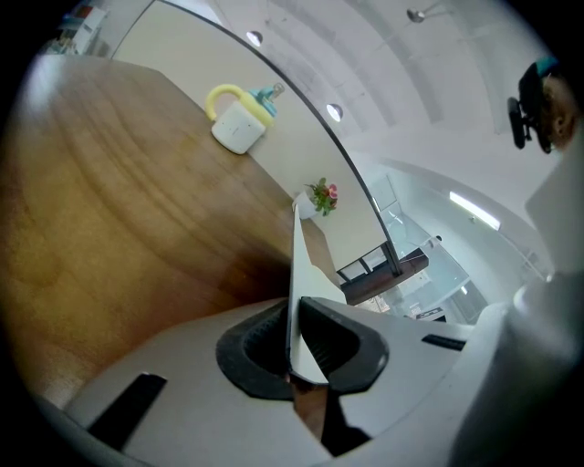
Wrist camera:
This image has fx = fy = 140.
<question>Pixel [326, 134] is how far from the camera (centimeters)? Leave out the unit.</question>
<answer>40.1</answer>
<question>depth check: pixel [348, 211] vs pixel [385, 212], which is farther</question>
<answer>pixel [385, 212]</answer>
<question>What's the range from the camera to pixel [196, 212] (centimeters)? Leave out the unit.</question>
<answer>14.2</answer>
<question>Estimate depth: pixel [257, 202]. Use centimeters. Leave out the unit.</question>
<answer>28.4</answer>
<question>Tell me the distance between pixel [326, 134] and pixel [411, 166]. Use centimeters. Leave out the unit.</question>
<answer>217.9</answer>
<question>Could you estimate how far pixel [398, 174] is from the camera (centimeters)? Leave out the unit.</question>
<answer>275.9</answer>
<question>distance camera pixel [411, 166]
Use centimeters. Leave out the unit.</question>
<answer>161.8</answer>
